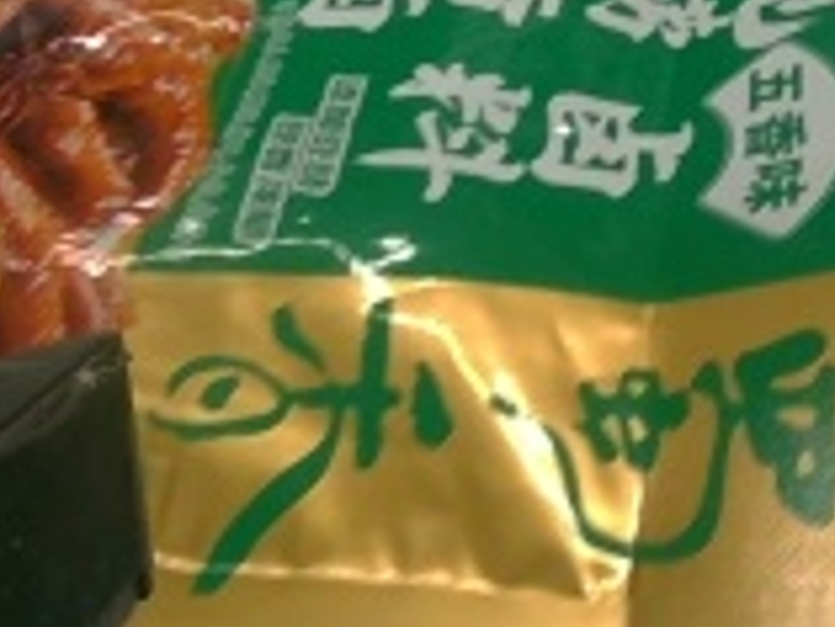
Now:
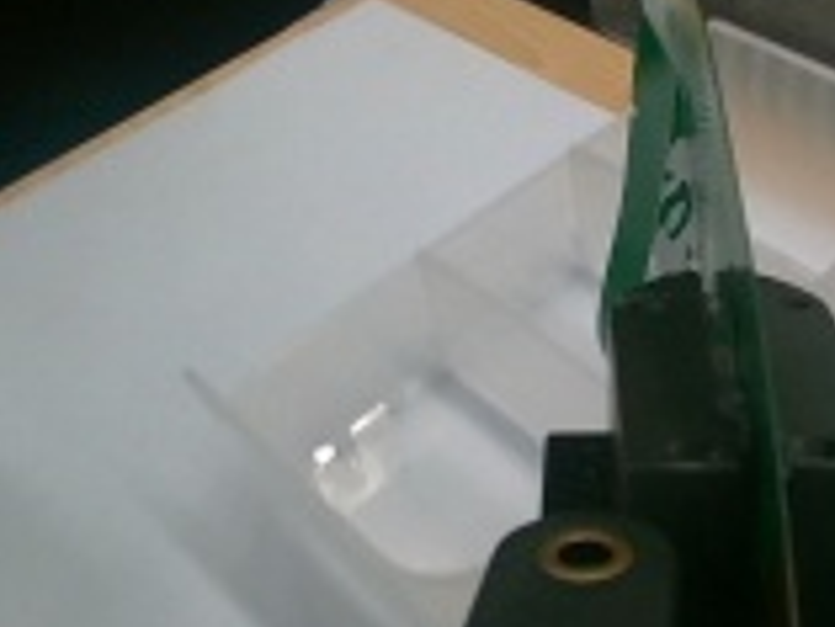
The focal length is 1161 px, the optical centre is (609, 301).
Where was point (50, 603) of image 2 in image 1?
out of view
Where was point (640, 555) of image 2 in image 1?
on the gripper
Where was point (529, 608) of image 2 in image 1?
on the gripper
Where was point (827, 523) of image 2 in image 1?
on the gripper
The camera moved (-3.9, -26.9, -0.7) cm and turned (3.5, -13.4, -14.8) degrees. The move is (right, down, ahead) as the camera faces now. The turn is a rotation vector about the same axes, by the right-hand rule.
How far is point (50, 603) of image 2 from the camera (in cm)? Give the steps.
In image 1: out of view, so can't triangulate
Estimated depth ≈ 39.6 cm
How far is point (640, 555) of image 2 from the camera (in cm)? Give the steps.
In image 1: it moves with the camera, so can't triangulate
Estimated depth ≈ 7.2 cm
